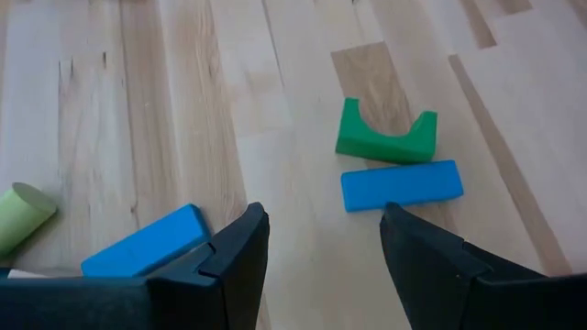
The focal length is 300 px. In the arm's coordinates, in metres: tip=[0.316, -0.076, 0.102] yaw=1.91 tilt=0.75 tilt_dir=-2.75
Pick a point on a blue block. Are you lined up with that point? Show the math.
Blue block: pixel (420, 183)
Spot straight below the gripper: (320, 252)
Gap right in the picture: about 0.066 m
Gap up in the picture: about 0.039 m
Picture right, in the arm's axes = (cos(yaw), sin(yaw)) = (cos(1.91), sin(1.91)) = (-0.333, 0.943)
Picture up, in the arm's axes = (-sin(yaw), cos(yaw)) = (-0.943, -0.333)
Move = gap right * picture right + gap up * picture up = 0.066 * (-0.333, 0.943) + 0.039 * (-0.943, -0.333) = (-0.059, 0.049) m
Target = tip + move = (0.316, -0.076) + (-0.059, 0.049) = (0.257, -0.027) m
Length of the move = sqrt((-0.059)^2 + 0.049^2) = 0.077 m
Lined up (within 0.02 m)? 0.077 >= 0.02, so no
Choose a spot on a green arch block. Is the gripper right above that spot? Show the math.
Green arch block: pixel (410, 148)
Spot straight below the gripper: (320, 252)
Gap right in the picture: about 0.057 m
Gap up in the picture: about 0.057 m
Picture right, in the arm's axes = (cos(yaw), sin(yaw)) = (cos(1.91), sin(1.91)) = (-0.333, 0.943)
Picture up, in the arm's axes = (-sin(yaw), cos(yaw)) = (-0.943, -0.333)
Move = gap right * picture right + gap up * picture up = 0.057 * (-0.333, 0.943) + 0.057 * (-0.943, -0.333) = (-0.073, 0.035) m
Target = tip + move = (0.316, -0.076) + (-0.073, 0.035) = (0.243, -0.041) m
Length of the move = sqrt((-0.073)^2 + 0.035^2) = 0.081 m
Lined up (within 0.02 m)? 0.081 >= 0.02, so no
